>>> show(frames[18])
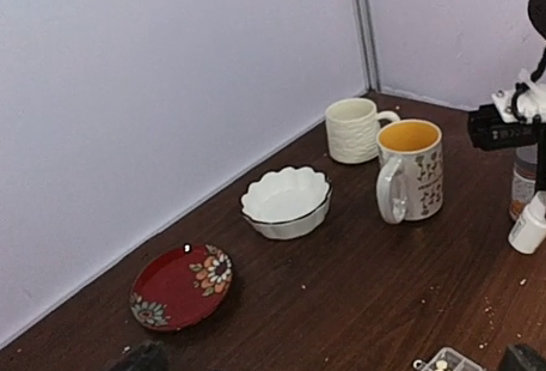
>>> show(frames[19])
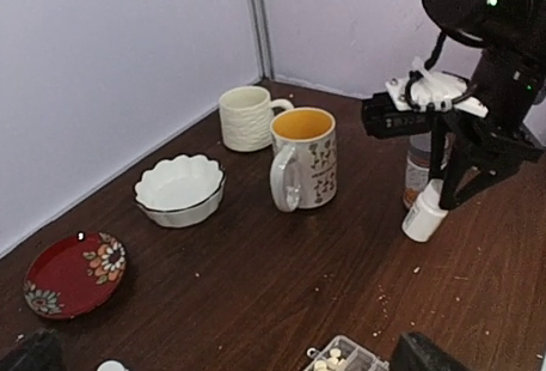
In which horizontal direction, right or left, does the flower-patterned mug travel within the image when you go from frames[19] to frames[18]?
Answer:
Right.
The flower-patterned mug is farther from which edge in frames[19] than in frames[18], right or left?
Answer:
Right.
